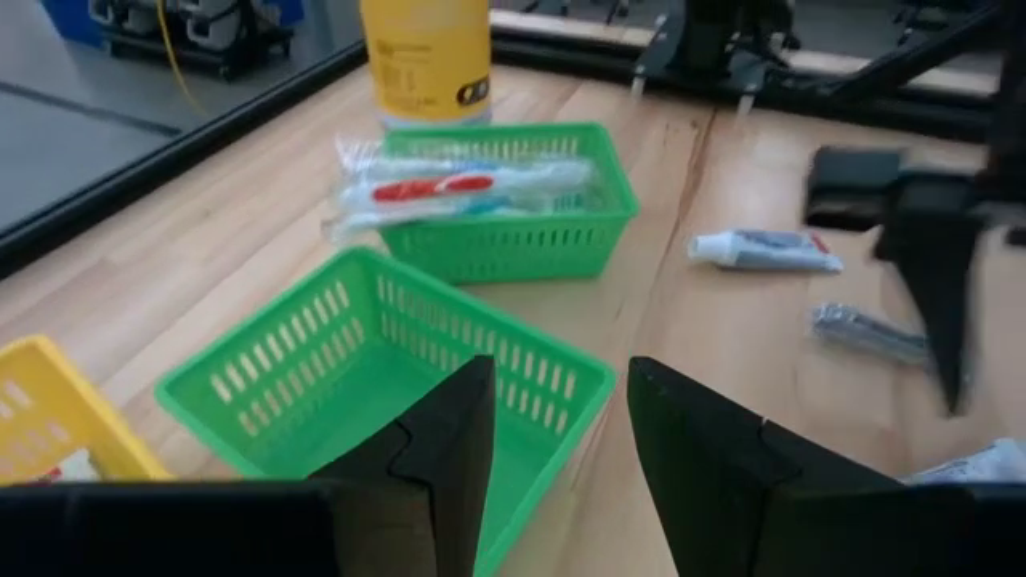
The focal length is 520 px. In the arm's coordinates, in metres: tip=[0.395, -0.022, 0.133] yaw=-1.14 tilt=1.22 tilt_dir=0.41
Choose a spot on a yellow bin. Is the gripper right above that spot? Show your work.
Yellow bin: at (58, 419)
Going straight down, the gripper lands: below the picture
Gap right in the picture ~ -0.215 m
Gap up in the picture ~ 0.071 m
Picture right, in the arm's axes = (cos(yaw), sin(yaw)) = (cos(-1.14), sin(-1.14)) = (0.418, -0.909)
Picture up, in the arm's axes = (-sin(yaw), cos(yaw)) = (0.909, 0.418)
Move = gap right * picture right + gap up * picture up = -0.215 * (0.418, -0.909) + 0.071 * (0.909, 0.418) = (-0.025, 0.225) m
Goal = tip + move = (0.395, -0.022) + (-0.025, 0.225) = (0.370, 0.203) m
Length of the move = sqrt((-0.025)**2 + 0.225**2) = 0.226 m
Lined up (within 0.02 m)? 0.226 >= 0.02, so no
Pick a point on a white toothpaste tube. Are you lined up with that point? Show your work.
White toothpaste tube: at (735, 249)
Going straight down, the gripper lands: below the picture
Gap right in the picture ~ 0.132 m
Gap up in the picture ~ 0.198 m
Picture right, in the arm's axes = (cos(yaw), sin(yaw)) = (cos(-1.14), sin(-1.14)) = (0.418, -0.909)
Picture up, in the arm's axes = (-sin(yaw), cos(yaw)) = (0.909, 0.418)
Move = gap right * picture right + gap up * picture up = 0.132 * (0.418, -0.909) + 0.198 * (0.909, 0.418) = (0.235, -0.037) m
Goal = tip + move = (0.395, -0.022) + (0.235, -0.037) = (0.630, -0.059) m
Length of the move = sqrt(0.235**2 + (-0.037)**2) = 0.238 m
Lined up (within 0.02 m)? 0.238 >= 0.02, so no
